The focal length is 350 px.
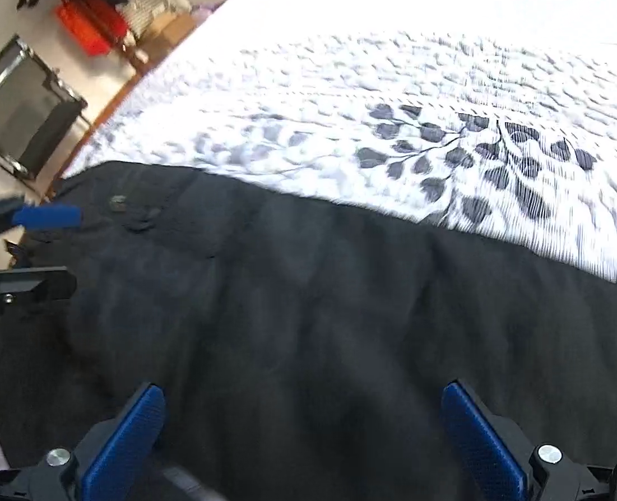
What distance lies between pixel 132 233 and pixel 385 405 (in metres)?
0.245

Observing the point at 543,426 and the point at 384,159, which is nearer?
the point at 543,426

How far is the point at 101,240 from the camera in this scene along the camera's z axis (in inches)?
11.16

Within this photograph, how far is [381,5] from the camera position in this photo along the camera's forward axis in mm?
349

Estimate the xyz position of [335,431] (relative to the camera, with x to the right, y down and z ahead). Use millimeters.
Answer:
(13, 80, 138)

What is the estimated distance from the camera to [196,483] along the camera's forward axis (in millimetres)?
147

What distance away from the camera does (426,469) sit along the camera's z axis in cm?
11.4

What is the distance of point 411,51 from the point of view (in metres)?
0.268

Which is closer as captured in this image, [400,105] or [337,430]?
[337,430]

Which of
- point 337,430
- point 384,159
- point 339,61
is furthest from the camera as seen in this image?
point 339,61

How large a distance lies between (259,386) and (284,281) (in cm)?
5.9

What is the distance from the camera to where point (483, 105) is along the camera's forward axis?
204 millimetres

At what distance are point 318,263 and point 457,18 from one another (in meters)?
0.309

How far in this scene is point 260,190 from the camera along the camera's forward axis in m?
0.239

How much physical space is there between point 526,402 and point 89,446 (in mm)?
154

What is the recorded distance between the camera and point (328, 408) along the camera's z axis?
145mm

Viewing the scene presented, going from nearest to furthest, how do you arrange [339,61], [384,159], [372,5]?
[384,159]
[339,61]
[372,5]

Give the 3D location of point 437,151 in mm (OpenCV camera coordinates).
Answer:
(80, -63, 198)

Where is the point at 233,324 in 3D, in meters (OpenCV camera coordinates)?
(-0.042, 0.041, 0.189)

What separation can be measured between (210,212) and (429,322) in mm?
173

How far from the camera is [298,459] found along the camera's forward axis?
0.449 feet

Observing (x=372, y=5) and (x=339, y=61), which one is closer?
(x=339, y=61)

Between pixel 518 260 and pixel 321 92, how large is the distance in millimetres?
215
